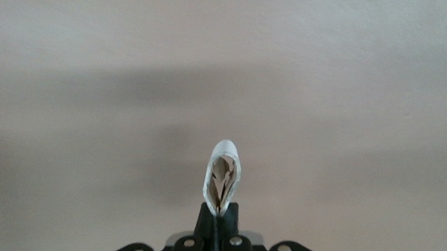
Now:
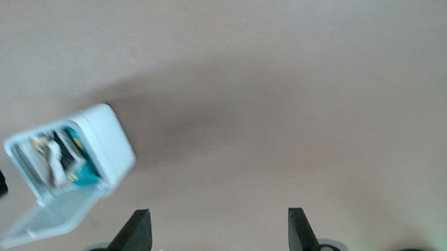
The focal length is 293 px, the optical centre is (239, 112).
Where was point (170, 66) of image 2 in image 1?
[72, 97]
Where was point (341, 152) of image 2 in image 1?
out of view
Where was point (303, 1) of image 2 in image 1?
[383, 47]
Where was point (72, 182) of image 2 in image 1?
out of view
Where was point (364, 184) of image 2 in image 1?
out of view
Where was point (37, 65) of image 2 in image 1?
out of view
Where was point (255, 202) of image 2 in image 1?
out of view
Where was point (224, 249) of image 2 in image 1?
out of view
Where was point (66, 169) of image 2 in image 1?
out of view
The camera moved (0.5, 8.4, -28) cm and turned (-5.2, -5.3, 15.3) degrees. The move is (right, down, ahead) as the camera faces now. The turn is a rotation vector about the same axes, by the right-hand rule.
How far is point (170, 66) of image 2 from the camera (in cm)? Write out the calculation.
In image 1: (72, 97)
Lens distortion: small
Corrected for the turn = (72, 97) rotated by (5.2, 5.3, -15.3) degrees = (104, 111)
Disparity in x = 104 - 170 = -66 px
Pixels from centre = 104 - 239 = -135 px
Depth = (focal length * move right - pixels from centre * move ahead) / disparity = (293 * 0.5 - (-135) * (-28)) / (-66) = (146.5 - 3780) / (-66) = -3633.5 / (-66) = 55.1 cm
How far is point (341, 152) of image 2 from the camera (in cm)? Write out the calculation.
In image 1: out of view, so can't triangulate
Depth by eye ~ 56.8 cm
